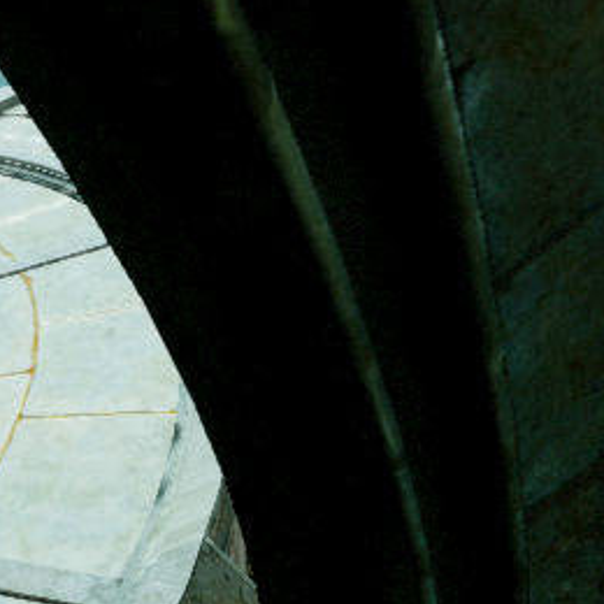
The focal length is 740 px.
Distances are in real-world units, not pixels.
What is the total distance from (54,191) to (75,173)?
30.3ft

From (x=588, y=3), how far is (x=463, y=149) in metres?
0.14

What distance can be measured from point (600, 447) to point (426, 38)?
0.60 metres

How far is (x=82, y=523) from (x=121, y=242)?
3931mm

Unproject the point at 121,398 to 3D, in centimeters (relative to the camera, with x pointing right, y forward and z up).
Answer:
(-143, 562, -77)

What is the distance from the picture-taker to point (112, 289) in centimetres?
721

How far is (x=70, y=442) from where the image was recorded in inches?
203

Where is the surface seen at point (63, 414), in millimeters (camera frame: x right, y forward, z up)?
(-1849, 5439, -879)

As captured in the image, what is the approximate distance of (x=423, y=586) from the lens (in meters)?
0.99

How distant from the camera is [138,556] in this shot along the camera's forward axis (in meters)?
4.16

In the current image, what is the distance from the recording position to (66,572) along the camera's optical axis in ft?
13.3

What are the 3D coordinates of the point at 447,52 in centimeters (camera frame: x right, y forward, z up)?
(9, 55, 16)

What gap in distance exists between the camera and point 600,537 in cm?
105

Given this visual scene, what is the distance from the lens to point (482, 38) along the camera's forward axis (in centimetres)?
56

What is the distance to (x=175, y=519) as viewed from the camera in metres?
4.23

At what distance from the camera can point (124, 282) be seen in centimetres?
733

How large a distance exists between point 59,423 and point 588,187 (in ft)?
17.0
